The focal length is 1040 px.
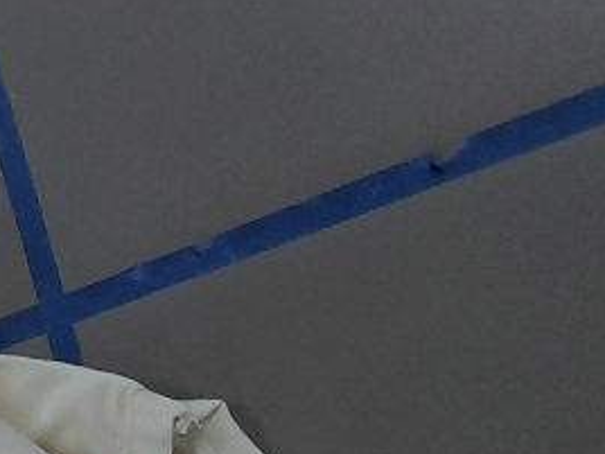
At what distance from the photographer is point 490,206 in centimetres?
29.3

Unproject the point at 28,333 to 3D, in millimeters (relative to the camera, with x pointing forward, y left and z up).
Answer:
(328, 88, -34)

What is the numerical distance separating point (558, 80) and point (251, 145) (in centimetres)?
8.6

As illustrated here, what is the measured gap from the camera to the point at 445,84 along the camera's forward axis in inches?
11.84

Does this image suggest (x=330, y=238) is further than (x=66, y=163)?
No

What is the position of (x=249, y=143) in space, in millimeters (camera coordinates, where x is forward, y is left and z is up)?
(313, 16, 25)

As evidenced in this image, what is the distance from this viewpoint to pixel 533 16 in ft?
0.972

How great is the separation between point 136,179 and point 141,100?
0.025 meters

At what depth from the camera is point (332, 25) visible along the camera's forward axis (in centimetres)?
31.1

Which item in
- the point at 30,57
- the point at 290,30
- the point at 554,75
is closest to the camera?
the point at 554,75

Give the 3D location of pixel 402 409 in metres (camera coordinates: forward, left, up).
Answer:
(0.291, -0.028, -0.051)

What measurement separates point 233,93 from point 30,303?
0.305ft

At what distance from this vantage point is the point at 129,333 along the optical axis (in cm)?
31.6

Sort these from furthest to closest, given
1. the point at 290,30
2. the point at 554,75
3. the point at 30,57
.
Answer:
1. the point at 30,57
2. the point at 290,30
3. the point at 554,75

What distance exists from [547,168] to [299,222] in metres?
0.069

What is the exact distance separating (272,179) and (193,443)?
82 mm

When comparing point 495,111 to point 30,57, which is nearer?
point 495,111

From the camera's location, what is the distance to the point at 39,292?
32.8 centimetres

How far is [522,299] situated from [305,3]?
0.347 ft

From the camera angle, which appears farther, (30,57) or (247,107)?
(30,57)

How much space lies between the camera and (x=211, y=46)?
0.321 metres

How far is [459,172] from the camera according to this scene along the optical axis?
297 millimetres

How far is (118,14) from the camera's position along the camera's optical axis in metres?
0.333
